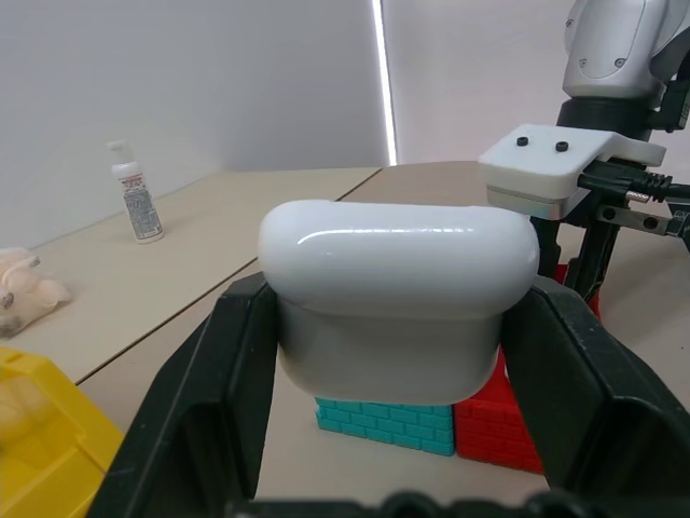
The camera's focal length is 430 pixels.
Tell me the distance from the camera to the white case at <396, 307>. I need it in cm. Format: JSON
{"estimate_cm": 8.0}
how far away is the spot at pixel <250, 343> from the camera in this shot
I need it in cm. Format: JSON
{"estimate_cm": 7.3}
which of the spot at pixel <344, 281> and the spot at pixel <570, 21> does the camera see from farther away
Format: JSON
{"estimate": "spot at pixel <570, 21>"}
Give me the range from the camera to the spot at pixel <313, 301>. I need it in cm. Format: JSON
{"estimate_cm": 8.1}
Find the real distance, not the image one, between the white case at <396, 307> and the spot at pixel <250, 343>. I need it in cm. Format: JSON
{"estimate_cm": 2.7}
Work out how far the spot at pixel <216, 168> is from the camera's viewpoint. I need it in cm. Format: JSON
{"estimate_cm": 90.8}
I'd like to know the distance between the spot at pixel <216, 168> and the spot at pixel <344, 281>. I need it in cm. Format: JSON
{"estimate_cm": 90.0}
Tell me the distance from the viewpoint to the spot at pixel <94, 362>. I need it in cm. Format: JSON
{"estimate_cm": 31.5}
